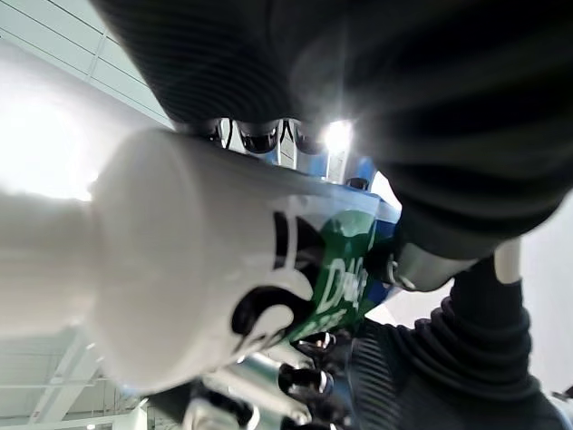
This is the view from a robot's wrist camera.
The z-distance from the camera to the point at <253, 326> is 2.6 inches.
As far as I can tell, the point at <507, 412> is 4.7 inches from the camera.
When the point at <465, 298> and the point at <28, 21> are compared by camera distance, the farther is the point at <28, 21>.
The point at <275, 175> is at a depth of 3.0 inches.
The direct distance between the point at <243, 173> and the point at <275, 175> works out to 0.4 inches.
